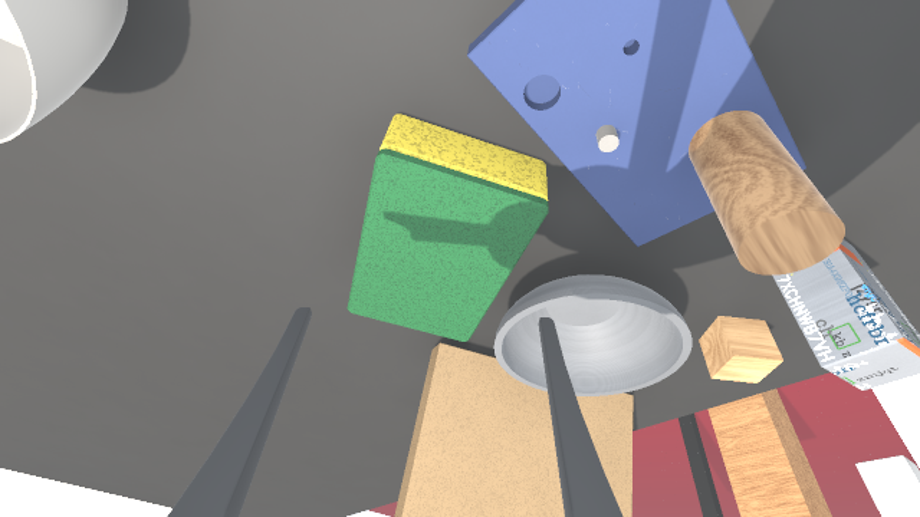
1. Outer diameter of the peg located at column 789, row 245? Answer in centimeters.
2.7 centimetres
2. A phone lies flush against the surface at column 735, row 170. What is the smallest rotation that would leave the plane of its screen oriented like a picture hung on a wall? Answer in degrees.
0 degrees
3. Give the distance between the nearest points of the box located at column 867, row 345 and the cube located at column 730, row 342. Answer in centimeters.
4.2 centimetres
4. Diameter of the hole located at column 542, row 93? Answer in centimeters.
1.4 centimetres
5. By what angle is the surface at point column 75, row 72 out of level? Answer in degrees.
85 degrees
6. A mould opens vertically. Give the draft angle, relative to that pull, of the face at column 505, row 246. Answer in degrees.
90 degrees
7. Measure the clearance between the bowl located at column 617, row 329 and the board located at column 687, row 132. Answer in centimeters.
1.8 centimetres
